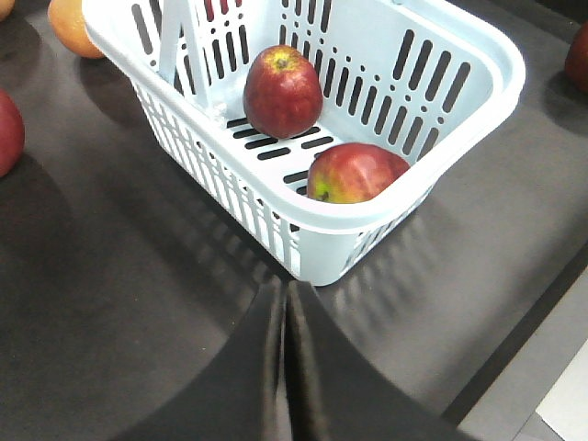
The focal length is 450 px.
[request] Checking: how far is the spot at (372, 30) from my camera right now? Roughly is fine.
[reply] 36 centimeters
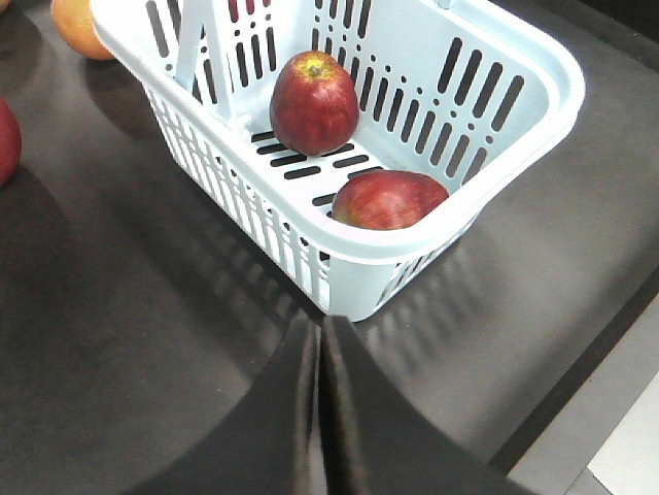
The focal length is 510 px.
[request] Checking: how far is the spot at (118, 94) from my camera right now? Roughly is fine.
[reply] 48 centimeters
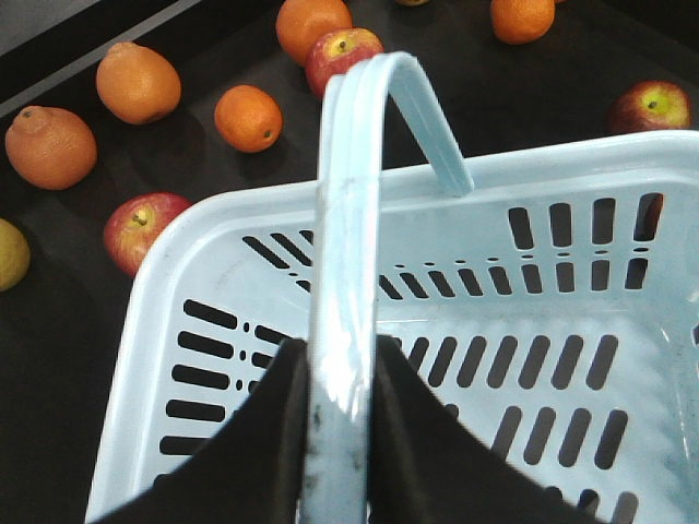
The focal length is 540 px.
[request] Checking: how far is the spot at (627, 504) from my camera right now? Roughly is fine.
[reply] 27 centimeters
